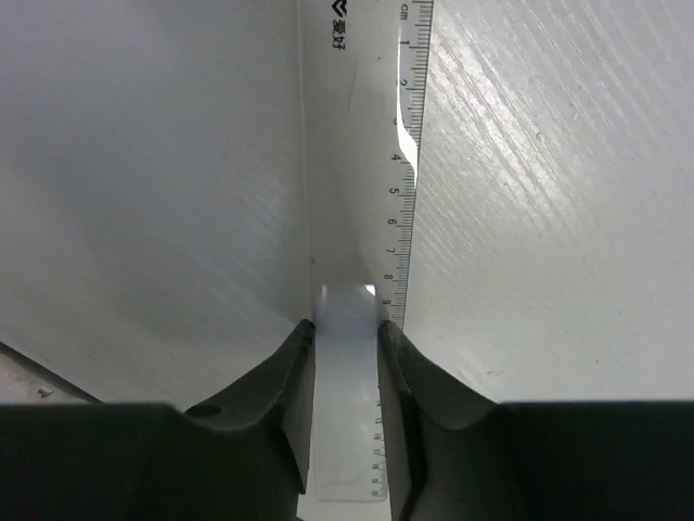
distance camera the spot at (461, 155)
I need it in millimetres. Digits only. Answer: 120
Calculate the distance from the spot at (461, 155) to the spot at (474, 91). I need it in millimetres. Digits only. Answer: 17
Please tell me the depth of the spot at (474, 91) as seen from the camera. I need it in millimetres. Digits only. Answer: 112
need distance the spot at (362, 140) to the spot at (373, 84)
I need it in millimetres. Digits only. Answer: 15
